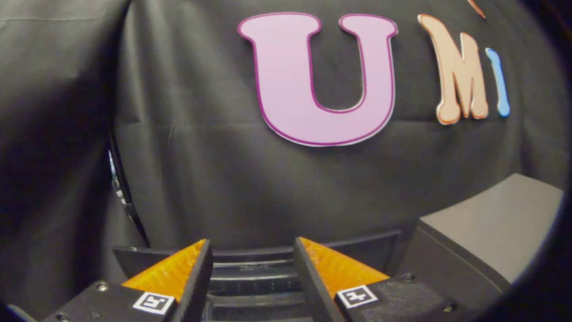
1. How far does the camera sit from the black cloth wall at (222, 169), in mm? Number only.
404
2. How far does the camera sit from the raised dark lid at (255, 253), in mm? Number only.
207
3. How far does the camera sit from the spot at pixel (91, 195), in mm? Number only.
255
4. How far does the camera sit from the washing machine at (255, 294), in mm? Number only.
210
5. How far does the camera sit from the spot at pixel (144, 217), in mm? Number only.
348
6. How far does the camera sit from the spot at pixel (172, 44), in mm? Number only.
321
